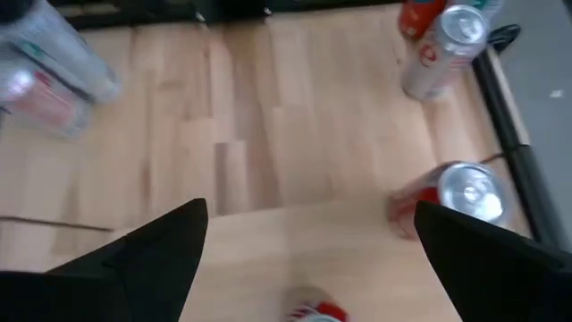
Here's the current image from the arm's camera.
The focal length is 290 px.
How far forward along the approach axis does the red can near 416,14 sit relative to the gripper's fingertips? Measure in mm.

383 mm.

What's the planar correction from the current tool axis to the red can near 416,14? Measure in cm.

Right: 17.5 cm, then up: 11.0 cm.

